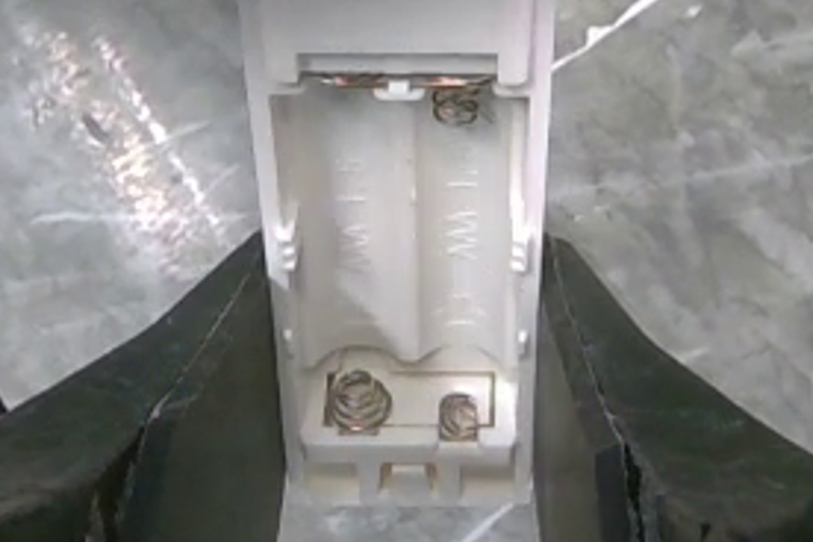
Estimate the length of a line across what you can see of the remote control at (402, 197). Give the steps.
Real size ≈ 3.1 cm
Opposite edges: (263, 197), (543, 197)
Size in the image = 543 - 263 = 280 px
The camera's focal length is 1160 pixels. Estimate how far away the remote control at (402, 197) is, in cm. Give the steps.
Depth = focal length · real size / size in the image = 1160 · 3.1 / 280 = 12.8 cm
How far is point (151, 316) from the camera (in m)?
0.282
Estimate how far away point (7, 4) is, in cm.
28.7
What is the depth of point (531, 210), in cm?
13.1
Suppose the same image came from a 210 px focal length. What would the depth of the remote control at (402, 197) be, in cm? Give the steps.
Depth = focal length · real size / size in the image = 210 · 3.1 / 280 = 2.3 cm
